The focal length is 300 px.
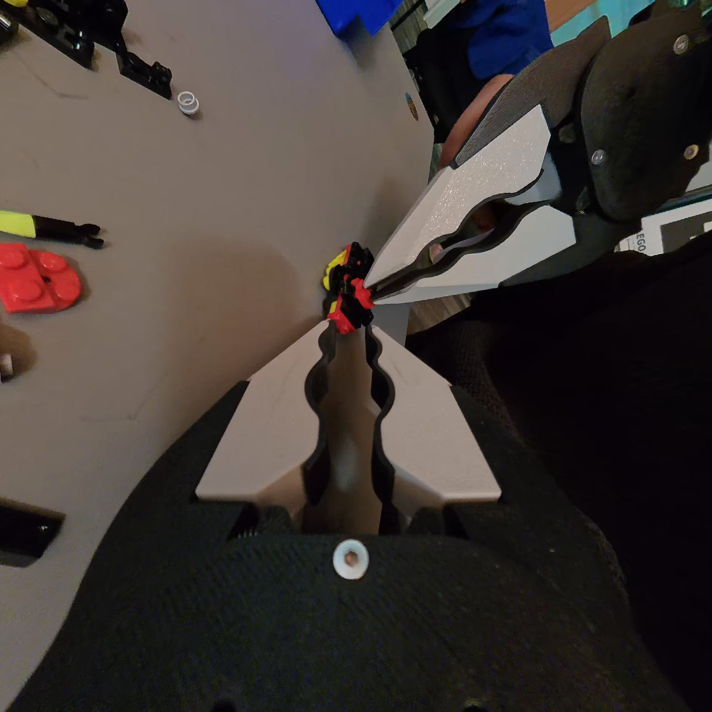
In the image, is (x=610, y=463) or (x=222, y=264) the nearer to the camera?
(x=222, y=264)

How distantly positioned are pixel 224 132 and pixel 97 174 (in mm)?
67

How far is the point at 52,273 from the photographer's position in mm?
77

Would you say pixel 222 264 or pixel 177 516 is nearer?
pixel 177 516

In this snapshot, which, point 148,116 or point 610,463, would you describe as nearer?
point 148,116

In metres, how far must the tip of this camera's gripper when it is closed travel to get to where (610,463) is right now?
0.168

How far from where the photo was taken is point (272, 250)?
145mm

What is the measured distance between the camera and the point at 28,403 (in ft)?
0.235

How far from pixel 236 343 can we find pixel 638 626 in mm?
220

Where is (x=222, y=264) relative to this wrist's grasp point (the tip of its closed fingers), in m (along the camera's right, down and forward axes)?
(-0.054, -0.023, -0.031)

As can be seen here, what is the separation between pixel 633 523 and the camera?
15.5cm

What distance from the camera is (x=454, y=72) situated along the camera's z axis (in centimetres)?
177.3

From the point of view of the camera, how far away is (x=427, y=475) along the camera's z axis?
0.224ft

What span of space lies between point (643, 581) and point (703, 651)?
25mm

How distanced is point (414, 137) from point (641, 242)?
56.0cm

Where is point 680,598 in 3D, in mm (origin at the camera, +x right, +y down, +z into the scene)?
(145, 108, 134)

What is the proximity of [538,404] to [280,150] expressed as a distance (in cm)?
23.5

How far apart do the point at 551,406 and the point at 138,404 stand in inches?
9.37

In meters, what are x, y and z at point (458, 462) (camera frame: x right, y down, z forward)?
(0.025, 0.025, 0.071)

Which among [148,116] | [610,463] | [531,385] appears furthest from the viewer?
[531,385]

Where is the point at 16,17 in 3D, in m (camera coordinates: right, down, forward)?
(-0.096, -0.096, 0.085)

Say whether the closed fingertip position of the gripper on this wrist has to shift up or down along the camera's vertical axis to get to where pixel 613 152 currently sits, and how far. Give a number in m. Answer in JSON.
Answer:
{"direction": "up", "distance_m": 0.073}

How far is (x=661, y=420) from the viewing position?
17.0cm

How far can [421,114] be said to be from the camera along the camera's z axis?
43.9 cm

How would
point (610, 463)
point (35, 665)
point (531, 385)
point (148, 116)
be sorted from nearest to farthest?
point (35, 665), point (148, 116), point (610, 463), point (531, 385)

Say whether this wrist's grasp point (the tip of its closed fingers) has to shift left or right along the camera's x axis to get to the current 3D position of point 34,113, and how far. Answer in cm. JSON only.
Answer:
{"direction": "left", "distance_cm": 9.1}

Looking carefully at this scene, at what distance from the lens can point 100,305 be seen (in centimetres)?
8.7
